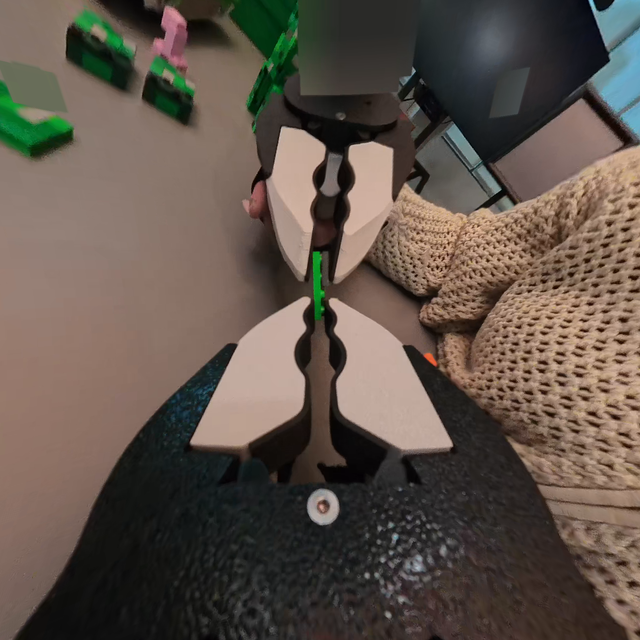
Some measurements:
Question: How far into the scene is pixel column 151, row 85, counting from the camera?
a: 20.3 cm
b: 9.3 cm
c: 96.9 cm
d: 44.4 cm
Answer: a

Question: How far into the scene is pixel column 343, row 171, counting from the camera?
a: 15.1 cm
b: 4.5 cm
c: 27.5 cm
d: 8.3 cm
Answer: a

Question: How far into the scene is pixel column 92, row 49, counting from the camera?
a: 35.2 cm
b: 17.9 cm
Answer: b

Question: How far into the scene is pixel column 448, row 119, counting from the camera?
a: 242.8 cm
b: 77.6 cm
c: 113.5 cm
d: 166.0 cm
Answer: a

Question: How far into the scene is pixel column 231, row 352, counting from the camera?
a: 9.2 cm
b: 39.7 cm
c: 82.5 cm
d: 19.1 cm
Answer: a

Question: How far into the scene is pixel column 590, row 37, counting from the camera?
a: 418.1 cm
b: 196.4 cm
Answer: b

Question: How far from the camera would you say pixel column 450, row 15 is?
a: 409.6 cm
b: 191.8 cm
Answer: b

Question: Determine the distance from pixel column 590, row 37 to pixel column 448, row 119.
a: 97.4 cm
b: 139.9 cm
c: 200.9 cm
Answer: a

